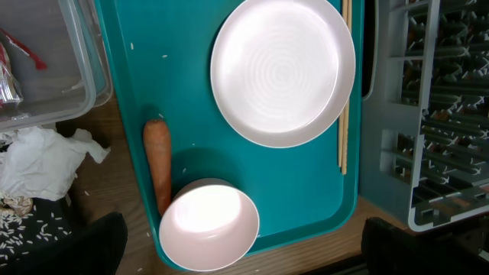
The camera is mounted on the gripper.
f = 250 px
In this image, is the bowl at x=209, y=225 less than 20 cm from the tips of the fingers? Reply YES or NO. NO
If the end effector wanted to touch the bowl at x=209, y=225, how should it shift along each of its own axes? 4.7 cm to the left, 18.3 cm down, 17.9 cm forward
